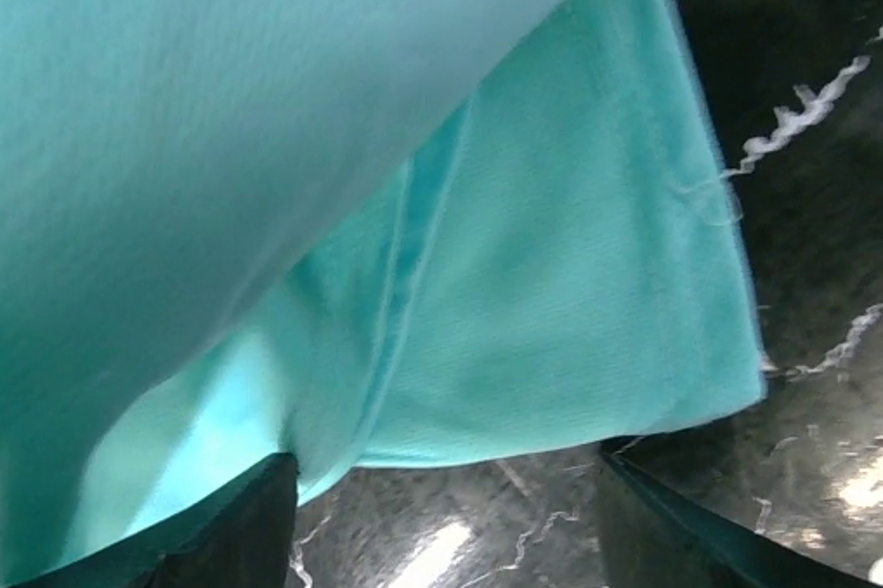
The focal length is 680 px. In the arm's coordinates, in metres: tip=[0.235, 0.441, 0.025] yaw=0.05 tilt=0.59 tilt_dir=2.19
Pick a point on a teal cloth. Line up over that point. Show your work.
Teal cloth: at (344, 214)
Spot straight below the gripper: (445, 464)
Offset right in the image ~ -0.012 m
Offset up in the image ~ 0.056 m
Image right, in the arm's axes = (cos(yaw), sin(yaw)) = (cos(0.05), sin(0.05)) = (0.999, 0.050)
Image up, in the arm's axes = (-sin(yaw), cos(yaw)) = (-0.050, 0.999)
Move = offset right * image right + offset up * image up = -0.012 * (0.999, 0.050) + 0.056 * (-0.050, 0.999) = (-0.015, 0.055) m
Target = tip + move = (0.235, 0.441) + (-0.015, 0.055) = (0.220, 0.496) m
Length of the move = sqrt((-0.015)**2 + 0.055**2) = 0.057 m
Lined up to begin with (within 0.02 m)? 0.057 >= 0.02, so no
